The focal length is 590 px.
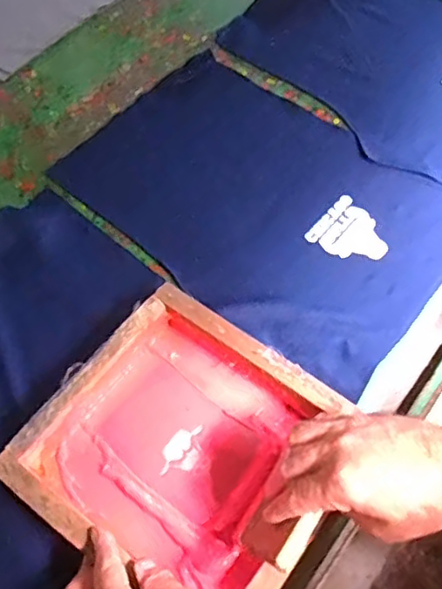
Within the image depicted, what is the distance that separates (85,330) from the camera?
66.3 cm

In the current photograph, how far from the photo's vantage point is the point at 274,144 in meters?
0.77

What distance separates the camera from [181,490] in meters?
0.57

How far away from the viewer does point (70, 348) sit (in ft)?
2.14

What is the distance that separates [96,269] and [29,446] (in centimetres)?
22.3

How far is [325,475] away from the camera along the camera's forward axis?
43.2 cm

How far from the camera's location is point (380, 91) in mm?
816

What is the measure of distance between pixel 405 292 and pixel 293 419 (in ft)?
0.68

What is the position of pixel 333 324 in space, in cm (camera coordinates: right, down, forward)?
(12.3, 3.2, 65.0)

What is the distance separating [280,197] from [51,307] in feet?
0.99

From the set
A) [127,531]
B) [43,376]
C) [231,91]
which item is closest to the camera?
[127,531]

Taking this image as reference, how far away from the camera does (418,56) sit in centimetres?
85.6

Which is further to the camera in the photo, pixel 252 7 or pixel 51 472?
pixel 252 7

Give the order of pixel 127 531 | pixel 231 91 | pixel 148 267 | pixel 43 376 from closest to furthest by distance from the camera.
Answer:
pixel 127 531
pixel 43 376
pixel 148 267
pixel 231 91

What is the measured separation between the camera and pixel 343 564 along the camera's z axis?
55.1 cm

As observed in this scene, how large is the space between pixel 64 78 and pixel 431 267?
579 millimetres

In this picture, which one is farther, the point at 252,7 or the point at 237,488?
the point at 252,7

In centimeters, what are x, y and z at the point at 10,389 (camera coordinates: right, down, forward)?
(-21.5, 9.6, 61.9)

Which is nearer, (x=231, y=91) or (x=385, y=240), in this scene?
(x=385, y=240)

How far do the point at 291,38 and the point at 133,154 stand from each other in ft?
1.02

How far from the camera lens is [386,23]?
89.4 cm

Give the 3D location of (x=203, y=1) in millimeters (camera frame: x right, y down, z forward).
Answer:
(-28, -475, 939)

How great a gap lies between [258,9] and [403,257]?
0.47m
